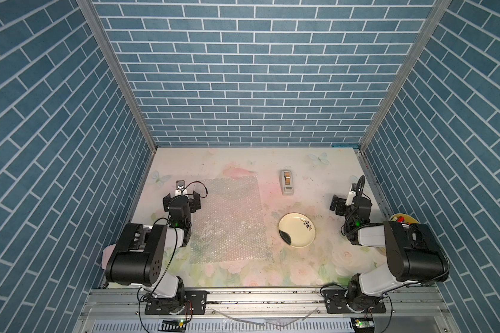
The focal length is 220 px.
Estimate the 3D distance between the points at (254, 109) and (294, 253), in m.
0.682
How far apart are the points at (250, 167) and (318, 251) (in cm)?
51.1
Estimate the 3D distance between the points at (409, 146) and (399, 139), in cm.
7.2
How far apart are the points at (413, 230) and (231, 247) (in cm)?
60.5
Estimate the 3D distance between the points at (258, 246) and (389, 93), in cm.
90.3
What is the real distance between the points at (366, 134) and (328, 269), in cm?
74.6
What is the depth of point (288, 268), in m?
0.826
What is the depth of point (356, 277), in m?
0.681
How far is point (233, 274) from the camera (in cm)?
81.5
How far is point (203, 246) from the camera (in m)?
0.877
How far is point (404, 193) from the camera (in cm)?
94.6
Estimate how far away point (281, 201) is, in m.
1.015
